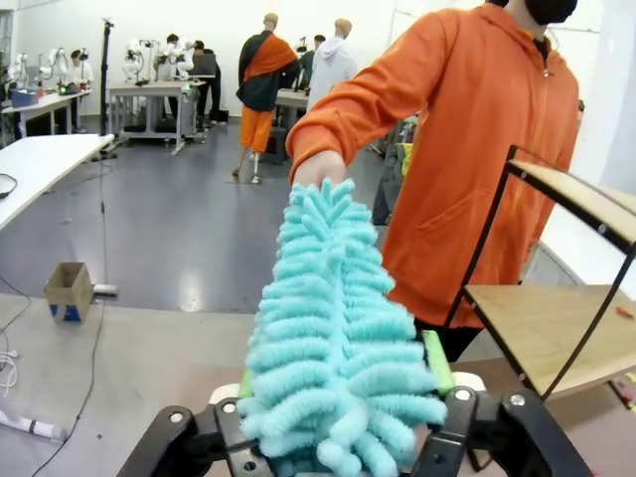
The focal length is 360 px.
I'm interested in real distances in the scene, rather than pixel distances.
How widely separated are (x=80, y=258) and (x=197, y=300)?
922 mm

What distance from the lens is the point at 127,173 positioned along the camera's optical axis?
3360mm

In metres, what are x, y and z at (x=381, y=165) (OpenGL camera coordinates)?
(0.847, 1.068, -4.759)

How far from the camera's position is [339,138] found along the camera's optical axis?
1.648 ft

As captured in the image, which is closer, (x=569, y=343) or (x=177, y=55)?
(x=569, y=343)

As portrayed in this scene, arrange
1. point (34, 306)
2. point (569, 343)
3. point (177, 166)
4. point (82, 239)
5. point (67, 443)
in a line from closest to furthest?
point (569, 343) < point (67, 443) < point (34, 306) < point (82, 239) < point (177, 166)

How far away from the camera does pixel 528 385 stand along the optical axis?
1.037ft

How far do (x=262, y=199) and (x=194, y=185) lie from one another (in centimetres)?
72.1

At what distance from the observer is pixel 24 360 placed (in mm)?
1241

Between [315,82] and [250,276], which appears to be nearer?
[250,276]

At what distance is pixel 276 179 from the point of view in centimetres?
369.9

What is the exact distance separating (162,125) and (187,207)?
2173 mm

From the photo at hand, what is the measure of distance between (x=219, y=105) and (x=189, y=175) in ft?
8.001

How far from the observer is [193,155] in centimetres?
409.2

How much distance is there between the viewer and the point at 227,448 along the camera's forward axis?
0.087 m

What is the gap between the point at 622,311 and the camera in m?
0.448

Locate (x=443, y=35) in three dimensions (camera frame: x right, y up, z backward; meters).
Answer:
(0.228, 0.381, -0.553)

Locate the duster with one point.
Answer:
[338,299]
